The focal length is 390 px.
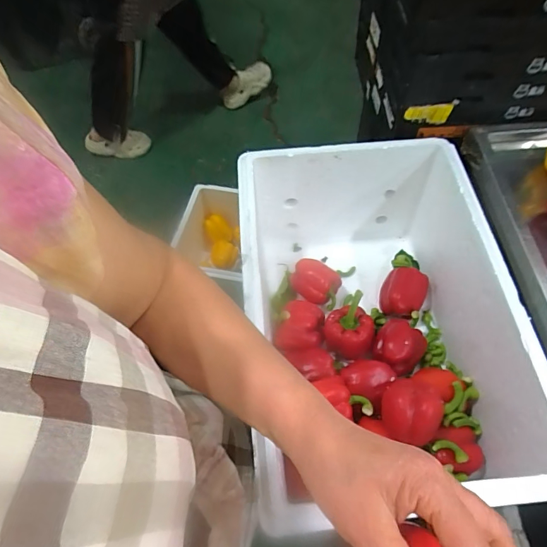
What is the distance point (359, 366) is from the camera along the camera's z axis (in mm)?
606

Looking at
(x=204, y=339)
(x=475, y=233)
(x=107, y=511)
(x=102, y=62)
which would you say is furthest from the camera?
(x=102, y=62)

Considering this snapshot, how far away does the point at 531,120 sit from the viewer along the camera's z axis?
0.656 meters

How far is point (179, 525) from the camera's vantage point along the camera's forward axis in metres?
0.212

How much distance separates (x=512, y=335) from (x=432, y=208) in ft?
0.984

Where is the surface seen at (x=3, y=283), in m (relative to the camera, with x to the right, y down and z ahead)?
(-0.104, 0.005, 0.162)

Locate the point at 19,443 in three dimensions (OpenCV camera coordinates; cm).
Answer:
(-9.0, 6.1, 14.5)

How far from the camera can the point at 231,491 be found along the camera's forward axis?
352 millimetres

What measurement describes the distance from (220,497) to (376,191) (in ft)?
1.848

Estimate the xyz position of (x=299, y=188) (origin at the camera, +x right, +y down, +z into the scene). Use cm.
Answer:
(4.9, -14.7, 69.6)

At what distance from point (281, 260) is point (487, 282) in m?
0.391

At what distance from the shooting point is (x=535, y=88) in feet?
2.003

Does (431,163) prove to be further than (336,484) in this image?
Yes

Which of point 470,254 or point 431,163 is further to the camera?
point 431,163

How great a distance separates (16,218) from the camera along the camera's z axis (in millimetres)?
171

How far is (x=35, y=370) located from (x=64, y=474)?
4.3 cm

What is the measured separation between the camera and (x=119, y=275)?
27.6 cm

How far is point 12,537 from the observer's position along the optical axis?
140 mm

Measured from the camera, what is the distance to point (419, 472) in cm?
21.4

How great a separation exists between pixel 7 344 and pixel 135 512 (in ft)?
0.315

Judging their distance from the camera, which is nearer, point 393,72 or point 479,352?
point 479,352

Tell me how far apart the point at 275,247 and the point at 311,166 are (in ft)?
0.686

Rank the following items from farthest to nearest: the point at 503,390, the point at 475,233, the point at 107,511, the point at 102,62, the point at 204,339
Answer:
the point at 102,62, the point at 475,233, the point at 503,390, the point at 204,339, the point at 107,511
